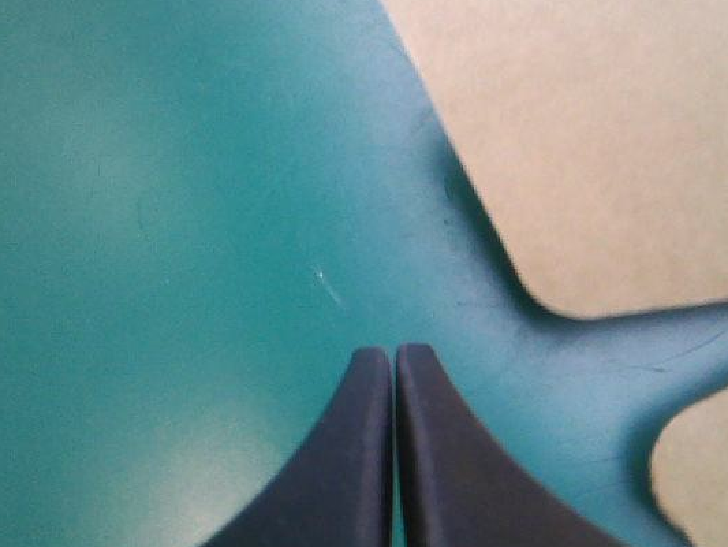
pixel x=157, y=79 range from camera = 24.4 cm
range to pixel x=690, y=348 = 20.0 cm
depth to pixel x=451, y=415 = 9.2 cm
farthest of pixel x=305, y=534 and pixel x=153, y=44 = pixel x=153, y=44
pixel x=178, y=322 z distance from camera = 22.7 cm
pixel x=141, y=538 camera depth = 21.7 cm
